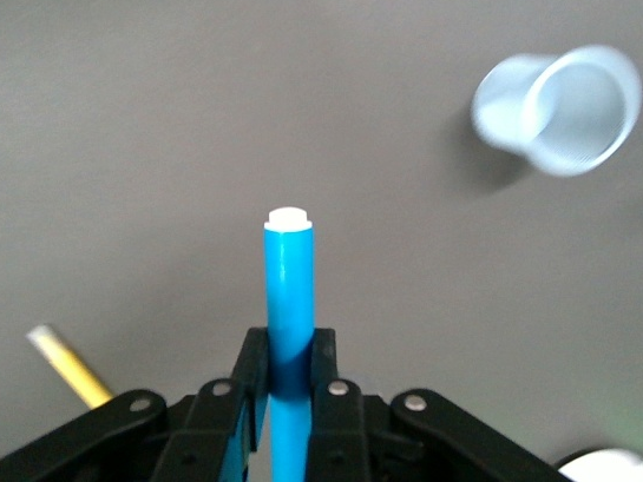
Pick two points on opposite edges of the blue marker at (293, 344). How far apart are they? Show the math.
Physical span ≈ 1.4 cm
Endpoints: (269, 344), (312, 344)
Span in pixels = 312 − 269 = 43 px
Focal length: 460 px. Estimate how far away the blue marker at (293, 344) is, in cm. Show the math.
Depth = focal length × physical span ÷ span in pixels = 460 × 1.4 ÷ 43 = 15.0 cm
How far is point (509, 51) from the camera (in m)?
0.42
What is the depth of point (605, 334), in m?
0.52
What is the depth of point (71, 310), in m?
0.44
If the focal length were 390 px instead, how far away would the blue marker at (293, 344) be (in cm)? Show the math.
Depth = focal length × physical span ÷ span in pixels = 390 × 1.4 ÷ 43 = 12.7 cm
